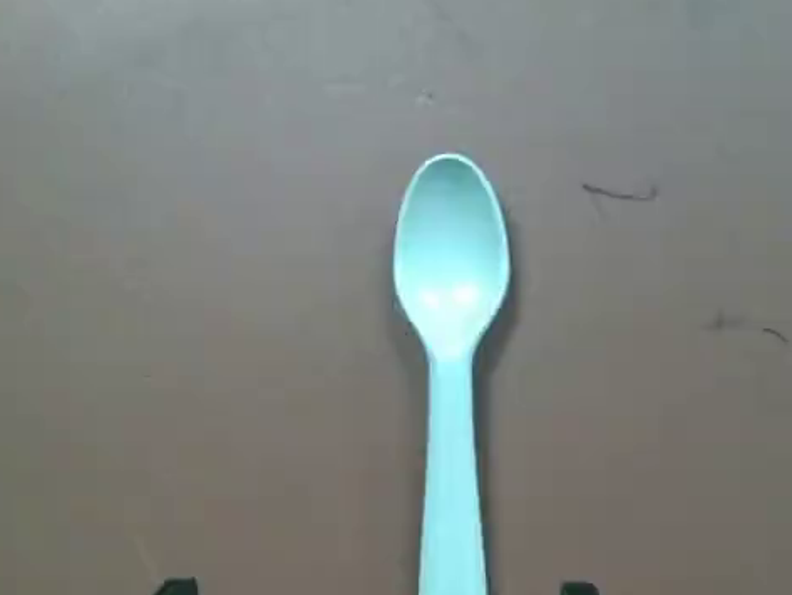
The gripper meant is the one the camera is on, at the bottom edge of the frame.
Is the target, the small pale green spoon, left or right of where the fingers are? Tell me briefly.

I'm going with right.

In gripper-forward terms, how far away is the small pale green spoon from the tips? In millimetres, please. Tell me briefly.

Approx. 33 mm.

